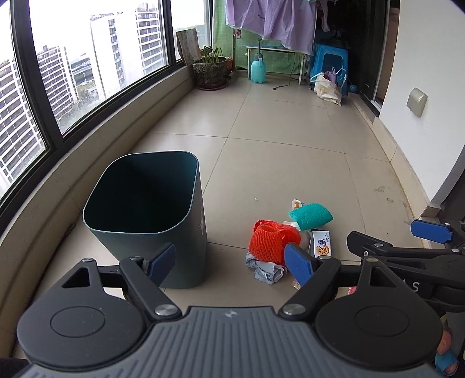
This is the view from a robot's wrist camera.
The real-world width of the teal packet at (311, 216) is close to 77 mm.
